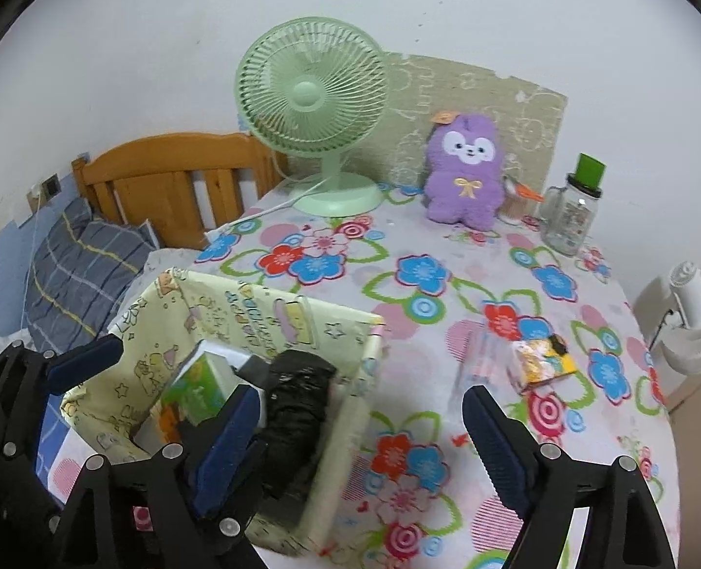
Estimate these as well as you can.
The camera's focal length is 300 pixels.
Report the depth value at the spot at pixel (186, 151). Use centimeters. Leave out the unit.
62.9

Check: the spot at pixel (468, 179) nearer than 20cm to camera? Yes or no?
No.

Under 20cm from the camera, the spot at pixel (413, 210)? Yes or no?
No.

